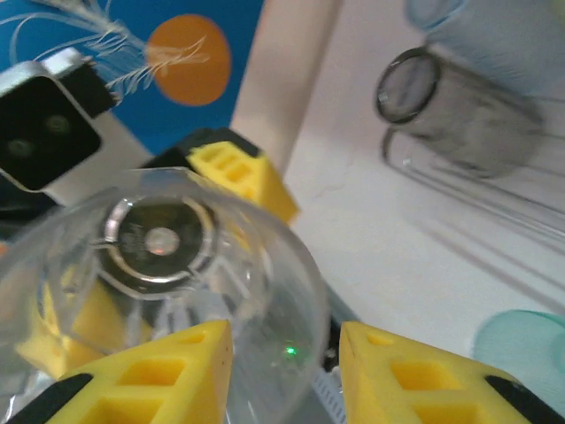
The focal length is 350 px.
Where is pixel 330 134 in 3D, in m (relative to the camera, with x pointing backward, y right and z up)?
(-0.636, 0.088, 0.142)

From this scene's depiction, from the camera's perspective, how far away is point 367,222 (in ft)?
1.697

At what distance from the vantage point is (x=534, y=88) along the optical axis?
12.36 inches

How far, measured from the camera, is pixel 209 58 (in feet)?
2.217

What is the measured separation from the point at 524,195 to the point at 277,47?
0.562m

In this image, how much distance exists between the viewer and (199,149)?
0.547 ft

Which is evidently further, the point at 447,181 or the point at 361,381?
the point at 447,181

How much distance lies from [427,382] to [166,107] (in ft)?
2.294

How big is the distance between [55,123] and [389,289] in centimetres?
41.9

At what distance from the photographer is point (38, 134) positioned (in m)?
0.148

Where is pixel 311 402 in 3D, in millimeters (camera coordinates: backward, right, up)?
(-566, 47, -312)

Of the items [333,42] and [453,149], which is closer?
[453,149]

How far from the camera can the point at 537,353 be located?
0.730 ft

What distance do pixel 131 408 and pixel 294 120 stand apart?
782mm

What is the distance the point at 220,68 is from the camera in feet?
2.268

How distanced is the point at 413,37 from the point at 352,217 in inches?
10.74

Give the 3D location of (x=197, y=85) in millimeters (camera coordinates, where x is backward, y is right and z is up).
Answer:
(-684, -169, 250)

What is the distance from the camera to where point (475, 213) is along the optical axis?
0.374m

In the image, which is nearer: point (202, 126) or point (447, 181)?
point (447, 181)

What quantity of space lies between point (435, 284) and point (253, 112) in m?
0.519

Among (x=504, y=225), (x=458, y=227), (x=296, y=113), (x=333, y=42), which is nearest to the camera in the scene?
(x=504, y=225)

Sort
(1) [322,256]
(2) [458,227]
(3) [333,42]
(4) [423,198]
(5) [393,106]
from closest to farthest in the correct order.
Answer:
(5) [393,106]
(2) [458,227]
(4) [423,198]
(1) [322,256]
(3) [333,42]

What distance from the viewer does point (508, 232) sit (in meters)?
0.340
